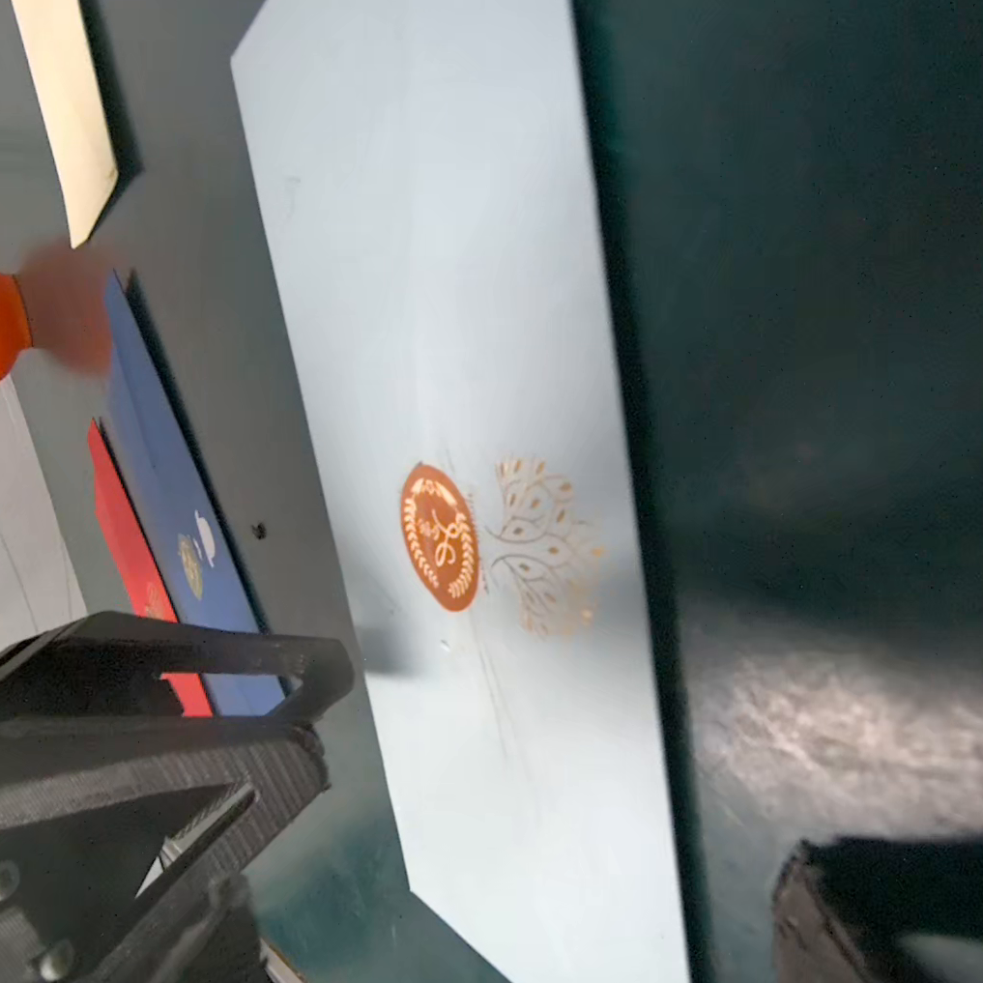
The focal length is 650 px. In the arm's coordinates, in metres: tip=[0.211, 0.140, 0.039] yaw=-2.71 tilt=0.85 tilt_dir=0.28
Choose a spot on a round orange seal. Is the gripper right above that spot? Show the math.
Round orange seal: pixel (438, 519)
Spot straight below the gripper: (645, 809)
Offset right in the picture ≈ -0.057 m
Offset up in the picture ≈ 0.036 m
Picture right, in the arm's axes = (cos(yaw), sin(yaw)) = (cos(-2.71), sin(-2.71)) = (-0.908, -0.418)
Picture up, in the arm's axes = (-sin(yaw), cos(yaw)) = (0.418, -0.908)
Move = offset right · picture right + offset up · picture up = -0.057 · (-0.908, -0.418) + 0.036 · (0.418, -0.908) = (0.067, -0.009) m
Goal = tip + move = (0.211, 0.140) + (0.067, -0.009) = (0.278, 0.131) m
Length of the move = √(0.067² + (-0.009)²) = 0.068 m
Lined up (within 0.02 m)? 0.068 ≥ 0.02, so no
